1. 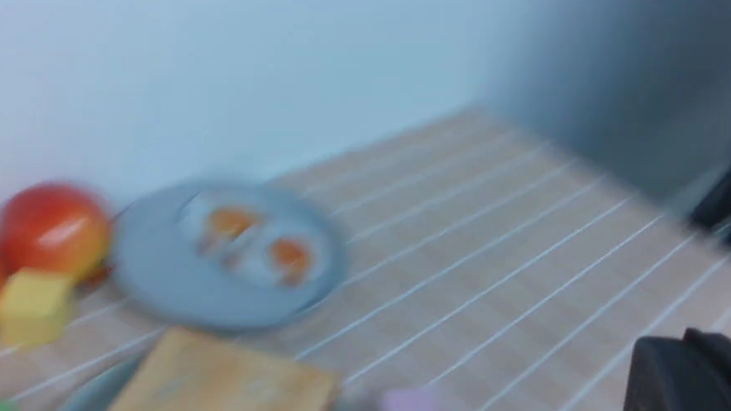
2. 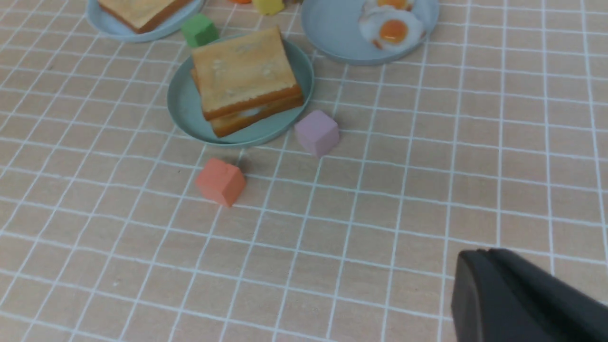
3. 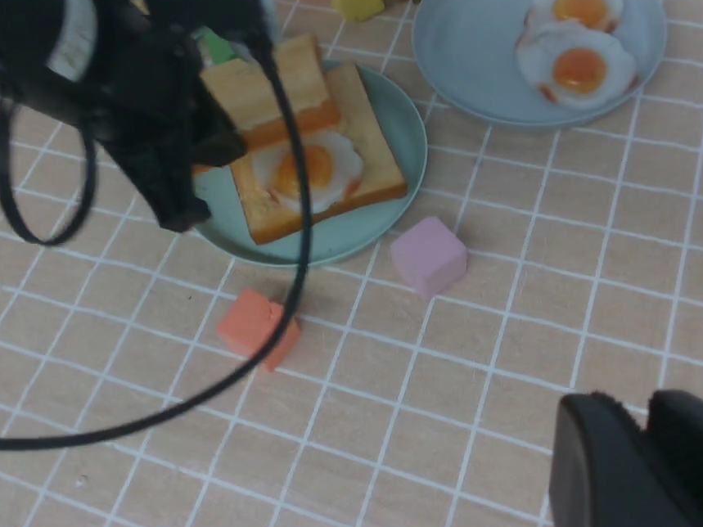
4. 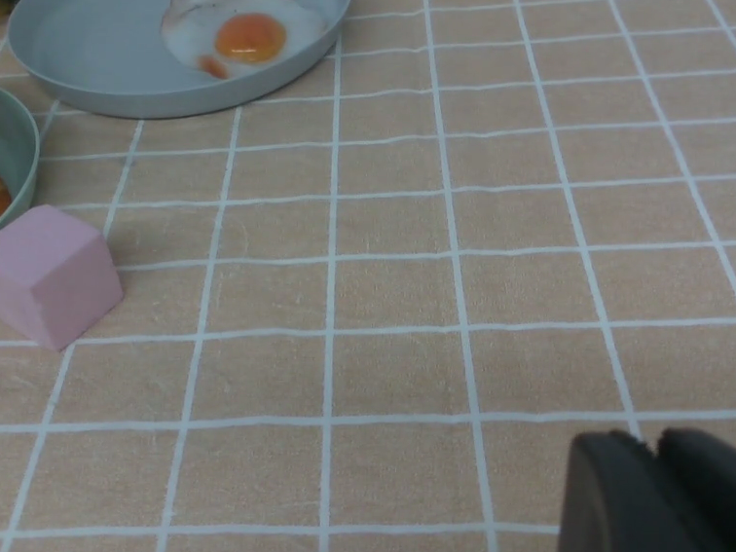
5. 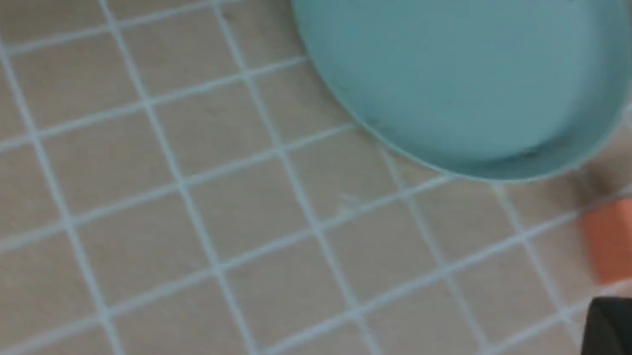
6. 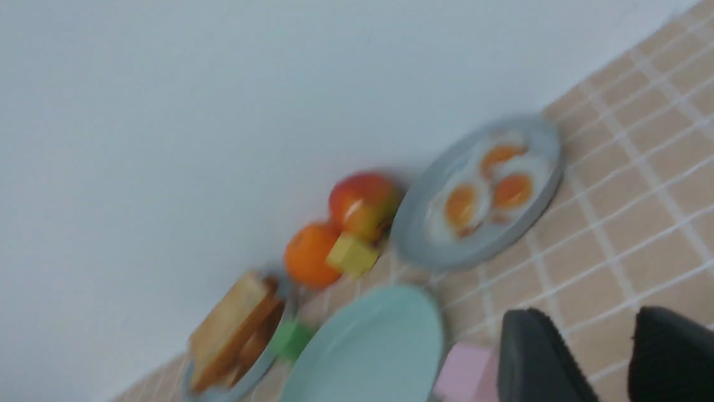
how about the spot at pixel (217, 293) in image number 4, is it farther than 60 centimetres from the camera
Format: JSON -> {"value": false}
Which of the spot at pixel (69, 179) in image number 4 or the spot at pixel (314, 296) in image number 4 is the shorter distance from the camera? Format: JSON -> {"value": "spot at pixel (314, 296) in image number 4"}
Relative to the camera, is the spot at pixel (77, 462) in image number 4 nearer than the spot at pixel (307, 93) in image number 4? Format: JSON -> {"value": true}
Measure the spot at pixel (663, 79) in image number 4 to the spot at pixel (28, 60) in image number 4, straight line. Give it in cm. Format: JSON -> {"value_cm": 31.4}
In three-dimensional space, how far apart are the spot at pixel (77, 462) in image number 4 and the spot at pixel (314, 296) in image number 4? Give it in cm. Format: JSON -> {"value_cm": 10.5}
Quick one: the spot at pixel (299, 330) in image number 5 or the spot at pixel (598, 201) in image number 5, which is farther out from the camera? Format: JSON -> {"value": "spot at pixel (598, 201) in image number 5"}
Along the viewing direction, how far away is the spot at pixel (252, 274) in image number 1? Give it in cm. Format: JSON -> {"value_cm": 62.9}
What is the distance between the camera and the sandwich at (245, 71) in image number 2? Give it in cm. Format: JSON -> {"value_cm": 51.9}
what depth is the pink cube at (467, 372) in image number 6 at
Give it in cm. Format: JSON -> {"value_cm": 35.5}
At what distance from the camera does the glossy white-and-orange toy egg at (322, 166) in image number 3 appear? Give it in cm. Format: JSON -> {"value_cm": 52.1}
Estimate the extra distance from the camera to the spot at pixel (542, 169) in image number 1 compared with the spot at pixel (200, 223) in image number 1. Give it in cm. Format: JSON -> {"value_cm": 29.9}
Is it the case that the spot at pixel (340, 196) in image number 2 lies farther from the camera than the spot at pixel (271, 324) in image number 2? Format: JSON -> {"value": true}
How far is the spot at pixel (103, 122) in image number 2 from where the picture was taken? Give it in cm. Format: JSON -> {"value_cm": 57.6}
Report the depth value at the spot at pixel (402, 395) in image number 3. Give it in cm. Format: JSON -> {"value_cm": 46.8}
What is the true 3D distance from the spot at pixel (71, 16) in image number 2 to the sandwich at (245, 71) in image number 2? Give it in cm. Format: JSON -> {"value_cm": 39.7}
